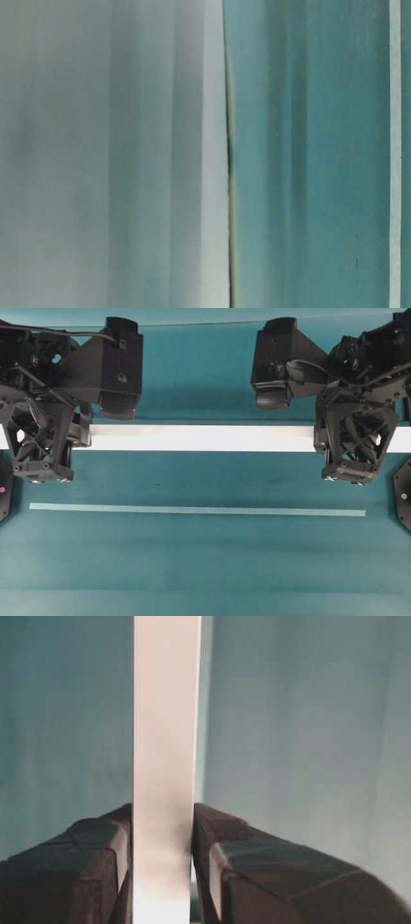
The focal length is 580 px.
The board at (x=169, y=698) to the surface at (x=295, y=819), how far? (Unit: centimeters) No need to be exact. Roughly 37cm.
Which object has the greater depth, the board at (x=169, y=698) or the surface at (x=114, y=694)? The surface at (x=114, y=694) is further.
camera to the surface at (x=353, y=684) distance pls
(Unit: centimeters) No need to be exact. About 46cm.
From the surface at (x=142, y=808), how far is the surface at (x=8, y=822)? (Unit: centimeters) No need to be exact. The distance is about 37cm.
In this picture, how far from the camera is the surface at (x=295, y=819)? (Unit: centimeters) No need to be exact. Depth: 49cm.
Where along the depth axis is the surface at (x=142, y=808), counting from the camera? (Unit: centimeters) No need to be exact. Approximately 14cm.
